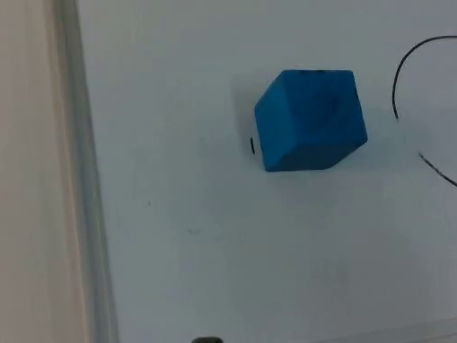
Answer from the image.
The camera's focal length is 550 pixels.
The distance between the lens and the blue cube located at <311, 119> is thirty-three centimetres.
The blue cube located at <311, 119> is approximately seven centimetres in width.
